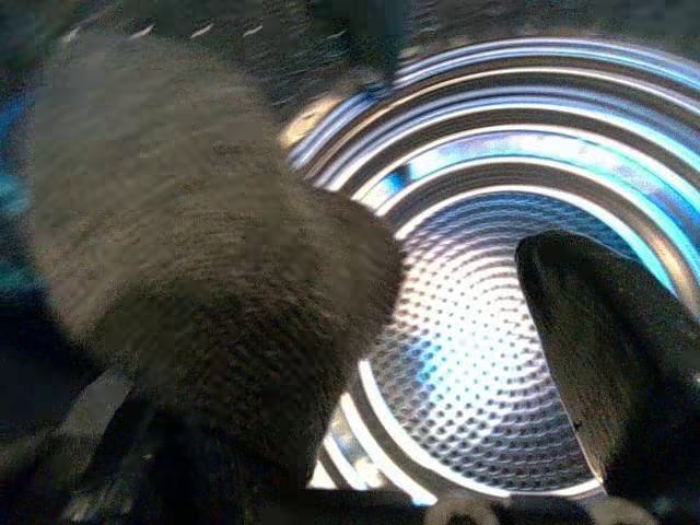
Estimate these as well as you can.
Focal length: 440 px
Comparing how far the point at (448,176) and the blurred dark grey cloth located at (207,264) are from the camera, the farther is the point at (448,176).
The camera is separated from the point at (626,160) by 46cm.
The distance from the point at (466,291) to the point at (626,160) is 22cm.
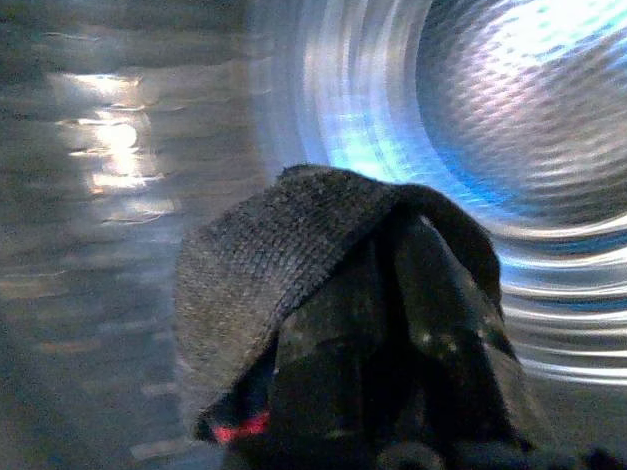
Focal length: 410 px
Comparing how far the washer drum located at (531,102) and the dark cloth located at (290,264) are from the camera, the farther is the washer drum.
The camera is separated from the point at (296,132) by 52cm.
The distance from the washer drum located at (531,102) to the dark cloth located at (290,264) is 46cm.
